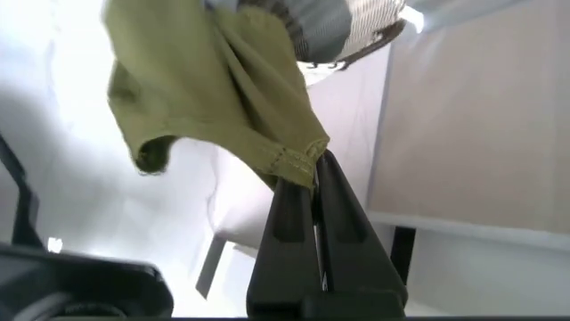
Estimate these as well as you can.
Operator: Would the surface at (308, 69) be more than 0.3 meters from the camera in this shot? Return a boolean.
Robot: true
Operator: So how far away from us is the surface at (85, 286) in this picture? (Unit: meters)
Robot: 0.266
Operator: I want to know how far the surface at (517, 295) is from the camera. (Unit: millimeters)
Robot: 842
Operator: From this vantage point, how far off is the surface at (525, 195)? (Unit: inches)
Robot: 31.9
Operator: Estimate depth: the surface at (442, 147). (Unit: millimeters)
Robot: 1019
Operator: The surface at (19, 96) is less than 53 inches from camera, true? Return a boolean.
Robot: true
